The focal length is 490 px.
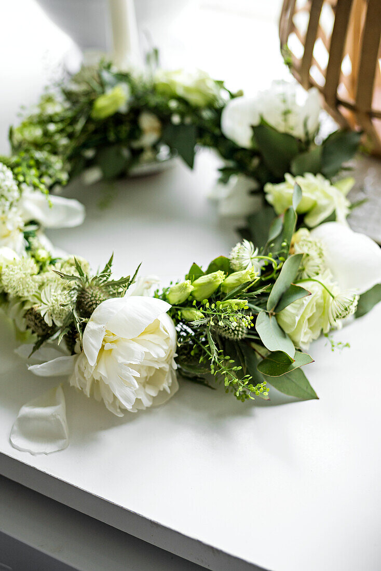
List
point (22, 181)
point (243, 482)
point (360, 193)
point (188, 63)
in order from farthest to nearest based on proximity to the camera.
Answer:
1. point (188, 63)
2. point (360, 193)
3. point (22, 181)
4. point (243, 482)

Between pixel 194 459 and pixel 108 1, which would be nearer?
pixel 194 459

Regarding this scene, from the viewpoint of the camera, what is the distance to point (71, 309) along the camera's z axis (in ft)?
1.60

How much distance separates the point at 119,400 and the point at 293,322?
0.61ft

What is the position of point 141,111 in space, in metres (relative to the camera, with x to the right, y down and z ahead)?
(-0.09, -0.30, 0.86)

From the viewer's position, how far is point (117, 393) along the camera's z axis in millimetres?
455

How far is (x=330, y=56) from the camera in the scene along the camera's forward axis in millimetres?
660

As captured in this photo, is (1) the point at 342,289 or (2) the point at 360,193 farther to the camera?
(2) the point at 360,193

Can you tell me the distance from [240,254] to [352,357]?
19 centimetres

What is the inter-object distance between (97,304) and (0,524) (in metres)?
0.24

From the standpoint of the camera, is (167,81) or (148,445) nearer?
(148,445)

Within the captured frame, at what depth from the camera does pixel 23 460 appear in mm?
471

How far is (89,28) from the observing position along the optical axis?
3.16ft

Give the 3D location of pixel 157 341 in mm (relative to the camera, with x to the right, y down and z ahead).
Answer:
(-32, 53, 469)

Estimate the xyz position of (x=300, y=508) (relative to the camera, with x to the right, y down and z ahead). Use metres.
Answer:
(0.10, 0.20, 0.44)

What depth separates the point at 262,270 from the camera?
1.95 feet

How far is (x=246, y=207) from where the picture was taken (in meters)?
0.80

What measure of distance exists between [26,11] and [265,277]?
109 cm

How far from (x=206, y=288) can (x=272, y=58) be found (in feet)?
3.15

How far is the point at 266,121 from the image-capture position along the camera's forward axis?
0.72 m

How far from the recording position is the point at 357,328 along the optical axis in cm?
62

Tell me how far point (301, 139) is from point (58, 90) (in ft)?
1.48

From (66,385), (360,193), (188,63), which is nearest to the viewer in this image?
(66,385)
